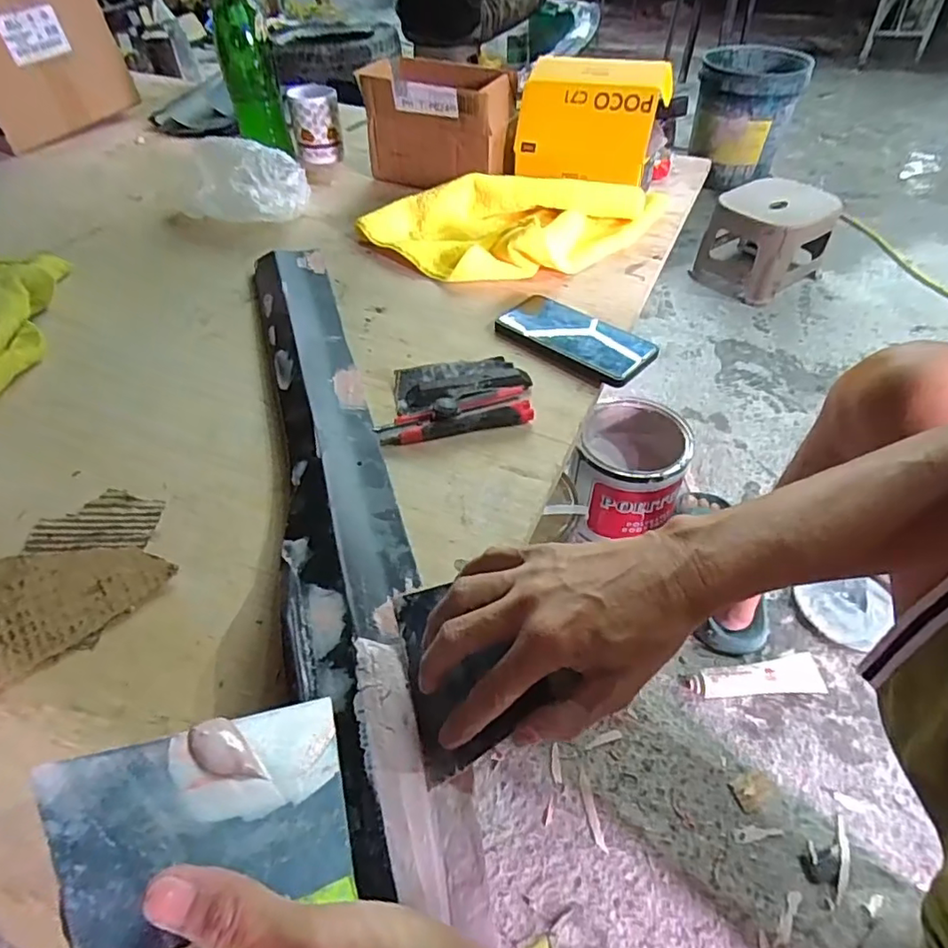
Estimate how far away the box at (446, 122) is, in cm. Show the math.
Edge pixels: (366, 122), (514, 122)
Real size parallel to the image plane ≈ 22.4 cm
Size in pixels = 514 - 366 = 148 px
Focal length ≈ 580 px
Distance = focal length * real size / size in pixels = 580 * 22.4 / 148 = 87.8 cm
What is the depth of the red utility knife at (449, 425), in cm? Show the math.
Edge pixels: (379, 437), (534, 409)
Real size parallel to the image plane ≈ 14.2 cm
Size in pixels = sqrt((534 - 379)^2 + (437 - 409)^2) = 158 px
Distance = focal length * real size / size in pixels = 580 * 14.2 / 158 = 52.1 cm
